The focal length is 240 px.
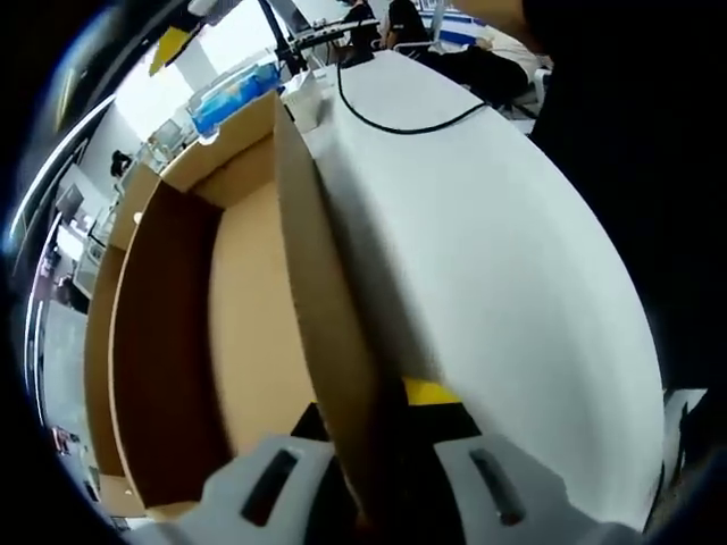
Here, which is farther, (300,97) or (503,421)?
(300,97)

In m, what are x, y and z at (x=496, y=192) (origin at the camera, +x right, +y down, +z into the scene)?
(0.091, -0.065, 0.163)

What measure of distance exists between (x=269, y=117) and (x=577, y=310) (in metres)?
0.29

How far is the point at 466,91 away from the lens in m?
0.24

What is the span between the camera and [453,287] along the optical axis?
0.14m

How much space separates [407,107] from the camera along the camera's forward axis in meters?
0.24

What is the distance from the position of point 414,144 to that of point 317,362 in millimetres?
213

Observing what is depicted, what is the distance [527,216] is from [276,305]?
0.639 ft

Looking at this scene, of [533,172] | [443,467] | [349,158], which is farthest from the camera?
[349,158]

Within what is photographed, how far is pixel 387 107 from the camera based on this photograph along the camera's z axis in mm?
253

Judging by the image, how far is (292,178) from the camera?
0.389ft

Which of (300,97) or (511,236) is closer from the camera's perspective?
(511,236)

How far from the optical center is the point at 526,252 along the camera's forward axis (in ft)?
0.46

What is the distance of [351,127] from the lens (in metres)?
0.25

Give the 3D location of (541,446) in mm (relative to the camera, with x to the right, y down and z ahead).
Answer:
(93, 99, 87)

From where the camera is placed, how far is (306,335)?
2.77 inches

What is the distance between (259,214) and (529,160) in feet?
0.86

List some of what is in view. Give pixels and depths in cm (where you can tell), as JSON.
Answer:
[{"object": "open brown cardboard shoe box", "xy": [182, 329], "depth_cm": 15.3}, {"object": "white tabletop", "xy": [477, 239], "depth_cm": 15.1}, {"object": "black cable", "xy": [404, 132]}, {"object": "brown corrugated cardboard lid", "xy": [329, 341], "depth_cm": 8.8}]
